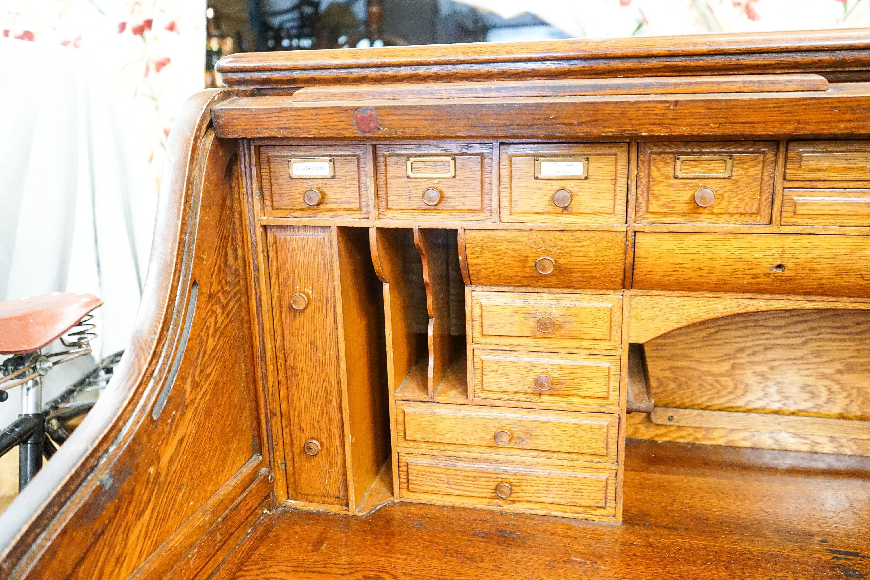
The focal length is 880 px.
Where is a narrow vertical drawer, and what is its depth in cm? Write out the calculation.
Pixel: (308, 362)
Edges: (297, 226), (318, 503)
Size in the image = √((318 − 297)² + (503 − 226)²) = 278 px
Physical size ≈ 28.5 cm
Depth = focal length × physical size ÷ size in the image = 880 × 28.5 ÷ 278 = 90.2 cm
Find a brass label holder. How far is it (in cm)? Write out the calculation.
Pixel: (702, 157)
Edges: (673, 167), (732, 165)
Size in the image = √((732 − 673)² + (167 − 165)²) = 59 px
Physical size ≈ 5.3 cm
Depth = focal length × physical size ÷ size in the image = 880 × 5.3 ÷ 59 = 79.1 cm
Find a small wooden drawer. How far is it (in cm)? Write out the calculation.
Pixel: (507, 430)
Edges: (396, 423), (617, 439)
Size in the image = √((617 − 396)² + (439 − 423)²) = 222 px
Physical size ≈ 22.8 cm
Depth = focal length × physical size ÷ size in the image = 880 × 22.8 ÷ 222 = 90.4 cm
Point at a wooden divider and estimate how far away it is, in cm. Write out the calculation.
Pixel: (435, 301)
Edges: (431, 230), (433, 396)
Size in the image = √((433 − 431)² + (396 − 230)²) = 166 px
Physical size ≈ 18.0 cm
Depth = focal length × physical size ÷ size in the image = 880 × 18.0 ÷ 166 = 95.4 cm
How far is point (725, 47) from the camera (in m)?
0.772
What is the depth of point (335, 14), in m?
1.102
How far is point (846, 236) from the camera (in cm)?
78.2
